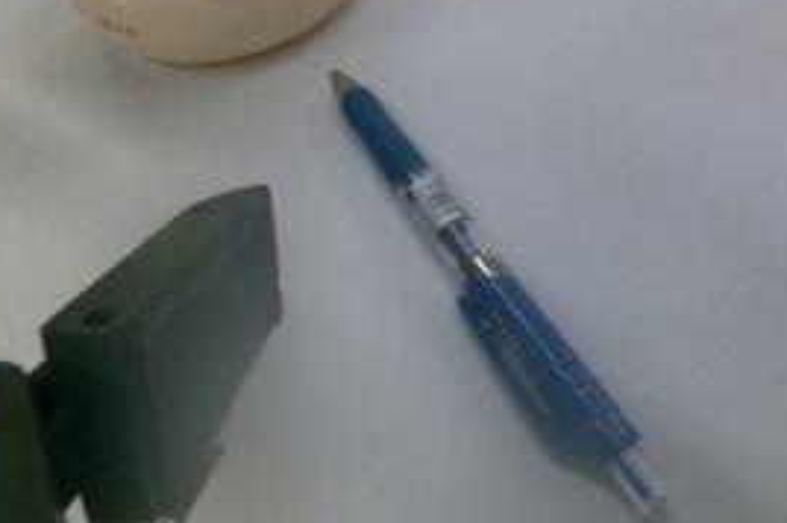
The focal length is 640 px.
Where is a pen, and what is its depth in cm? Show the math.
Location: (486, 274)
Edges: (465, 315), (514, 277)
Size in pixels = sqrt((514 - 465)^2 + (315 - 277)^2) = 62 px
True size ≈ 1.4 cm
Distance from the camera = focal length * true size / size in pixels = 640 * 1.4 / 62 = 14.5 cm
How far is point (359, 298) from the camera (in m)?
0.156
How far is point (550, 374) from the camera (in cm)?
13.1
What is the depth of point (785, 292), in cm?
15.2
